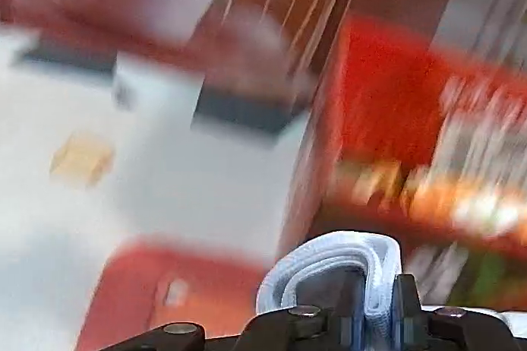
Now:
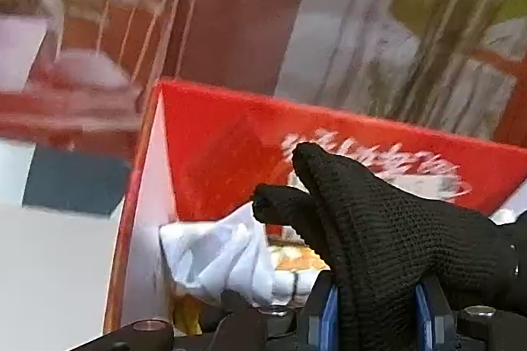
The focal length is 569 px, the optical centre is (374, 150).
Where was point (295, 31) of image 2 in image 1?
[443, 21]
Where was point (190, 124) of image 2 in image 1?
[368, 62]
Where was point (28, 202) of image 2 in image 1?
[199, 121]
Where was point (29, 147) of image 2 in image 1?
[197, 83]
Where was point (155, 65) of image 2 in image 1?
[313, 36]
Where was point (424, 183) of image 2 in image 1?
out of view
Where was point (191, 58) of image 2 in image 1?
hidden
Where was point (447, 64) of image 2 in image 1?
out of view
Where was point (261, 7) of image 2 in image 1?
out of view
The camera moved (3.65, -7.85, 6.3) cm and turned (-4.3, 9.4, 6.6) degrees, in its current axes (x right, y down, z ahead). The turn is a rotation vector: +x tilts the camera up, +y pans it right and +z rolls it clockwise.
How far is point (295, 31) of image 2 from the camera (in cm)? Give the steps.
Same point in image 1: (443, 21)
Lens distortion: small
Without the rotation = (443, 21) rotated by (4.3, -9.4, -6.6) degrees = (332, -26)
Parallax in y = -26 - 31 = -57 px
Pixels from centre = -26 - 150 = -176 px
Depth = (focal length · move down - pixels from centre · move ahead) / parallax = (569 · (-7.85) - (-176) · 6.3) / (-57) = (-4466.65 - (-1108.8)) / (-57) = -3357.85 / (-57) = 58.9 cm
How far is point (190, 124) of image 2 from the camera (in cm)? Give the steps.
Same point in image 1: (368, 62)
Lens distortion: too large to triangulate
Depth by eye ≈ 36.2 cm
